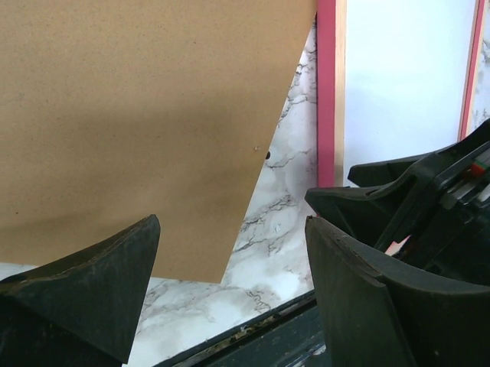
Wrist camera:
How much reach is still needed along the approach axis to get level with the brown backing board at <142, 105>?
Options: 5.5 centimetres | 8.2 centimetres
8.2 centimetres

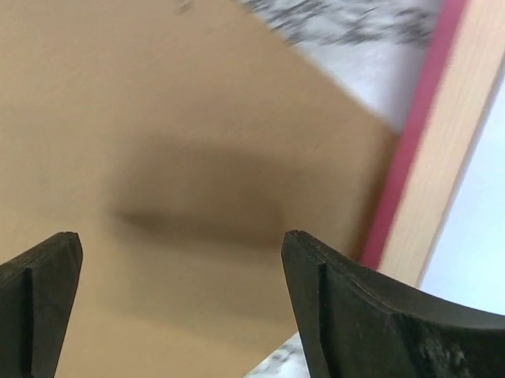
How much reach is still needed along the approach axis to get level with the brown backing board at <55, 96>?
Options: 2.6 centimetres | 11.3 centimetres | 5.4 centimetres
5.4 centimetres

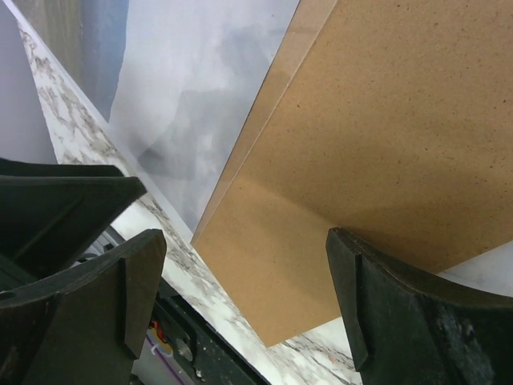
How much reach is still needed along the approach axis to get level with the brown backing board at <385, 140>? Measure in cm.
1.2 centimetres

